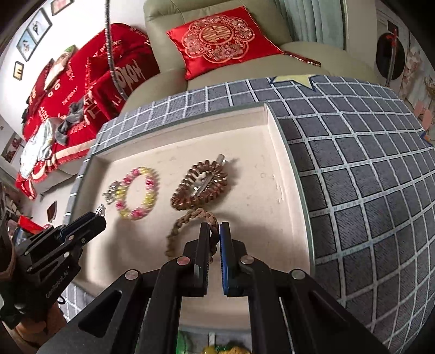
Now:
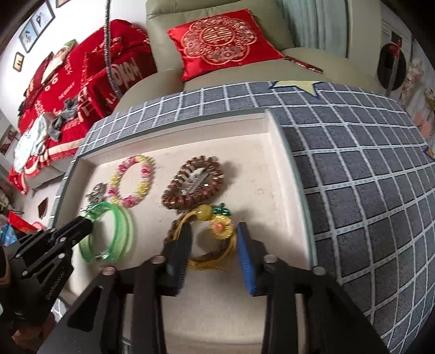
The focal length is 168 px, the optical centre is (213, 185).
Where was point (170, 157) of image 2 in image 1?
[182, 150]
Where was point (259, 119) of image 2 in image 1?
[259, 112]
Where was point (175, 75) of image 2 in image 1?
[178, 75]
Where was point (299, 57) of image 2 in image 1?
[297, 51]
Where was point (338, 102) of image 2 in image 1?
[333, 93]
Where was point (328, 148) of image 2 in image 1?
[324, 135]
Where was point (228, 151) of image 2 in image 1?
[233, 142]
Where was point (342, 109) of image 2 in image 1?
[337, 99]
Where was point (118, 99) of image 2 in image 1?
[123, 101]
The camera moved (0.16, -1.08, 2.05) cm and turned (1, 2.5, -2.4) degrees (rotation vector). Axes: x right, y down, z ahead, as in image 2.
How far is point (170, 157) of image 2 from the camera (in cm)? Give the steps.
Match in image 1: (182, 150)
Lens distortion: small
Corrected for the turn = (182, 150) rotated by (-1, -2.5, 2.4) degrees = (176, 151)
Disparity in x = 176 - 170 = 6 px, too small to triangulate
Depth ~ 18.8 cm
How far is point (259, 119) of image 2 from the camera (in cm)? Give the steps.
Match in image 1: (259, 112)
Lens distortion: too large to triangulate
Depth ~ 16.0 cm
